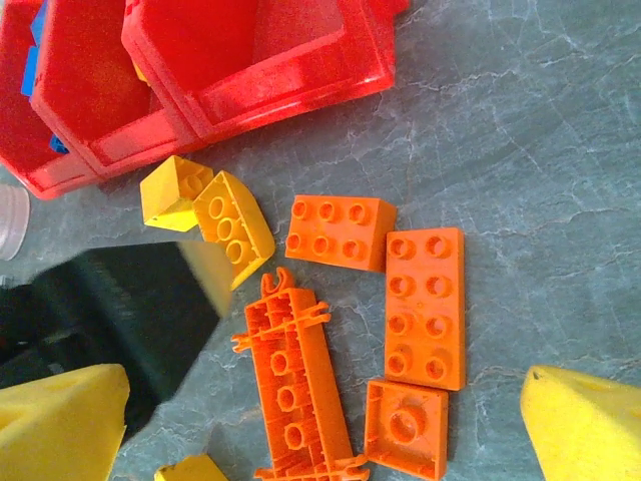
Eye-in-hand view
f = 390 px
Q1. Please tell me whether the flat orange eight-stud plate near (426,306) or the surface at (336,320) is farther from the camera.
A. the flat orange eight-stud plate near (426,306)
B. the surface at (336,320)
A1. B

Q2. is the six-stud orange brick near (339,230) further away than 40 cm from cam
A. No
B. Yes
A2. A

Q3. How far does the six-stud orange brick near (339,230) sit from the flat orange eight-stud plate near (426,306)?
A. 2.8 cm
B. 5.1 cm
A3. B

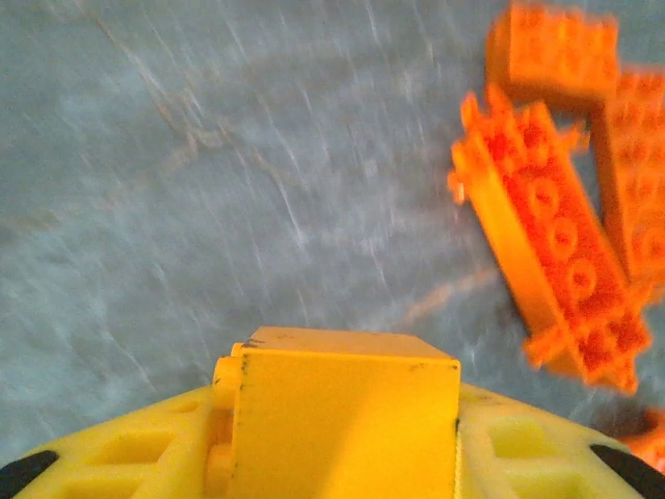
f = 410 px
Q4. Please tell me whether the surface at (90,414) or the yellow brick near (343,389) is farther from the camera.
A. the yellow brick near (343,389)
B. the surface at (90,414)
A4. B

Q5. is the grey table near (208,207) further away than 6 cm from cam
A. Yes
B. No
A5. A

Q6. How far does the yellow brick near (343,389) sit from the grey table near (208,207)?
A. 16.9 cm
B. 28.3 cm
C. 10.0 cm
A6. C

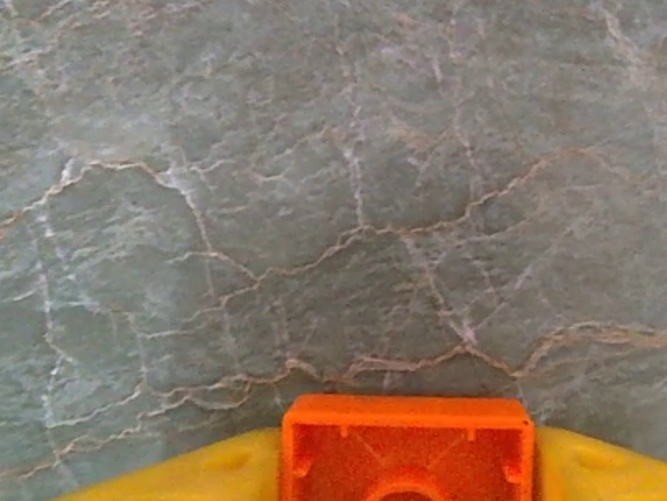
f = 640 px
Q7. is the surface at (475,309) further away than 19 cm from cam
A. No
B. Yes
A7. A

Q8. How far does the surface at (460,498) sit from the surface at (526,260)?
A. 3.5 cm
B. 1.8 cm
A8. A

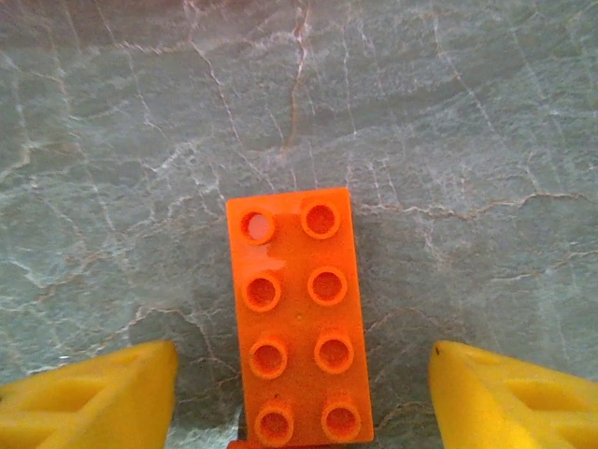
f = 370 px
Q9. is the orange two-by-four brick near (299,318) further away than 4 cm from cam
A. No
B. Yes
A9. B

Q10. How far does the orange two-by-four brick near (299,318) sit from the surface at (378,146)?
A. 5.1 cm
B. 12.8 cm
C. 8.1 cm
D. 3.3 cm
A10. A

